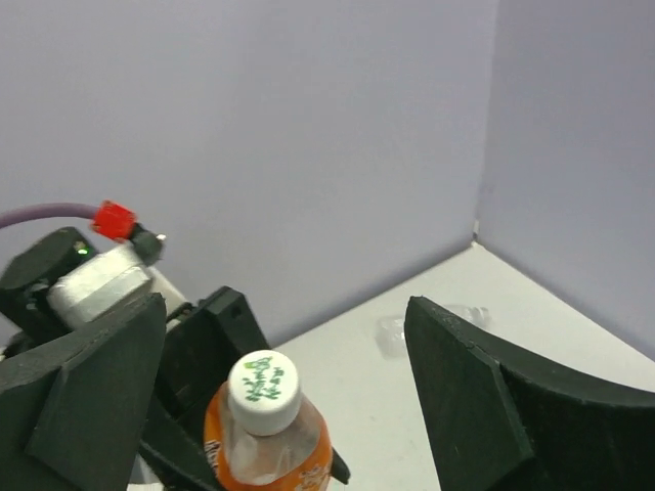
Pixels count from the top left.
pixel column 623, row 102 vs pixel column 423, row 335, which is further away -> pixel column 623, row 102
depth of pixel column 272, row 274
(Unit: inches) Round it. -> 31 inches
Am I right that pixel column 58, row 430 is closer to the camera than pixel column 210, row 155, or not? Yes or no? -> yes
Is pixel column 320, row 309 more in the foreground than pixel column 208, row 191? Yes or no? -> no
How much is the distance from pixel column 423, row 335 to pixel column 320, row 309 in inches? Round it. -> 31 inches
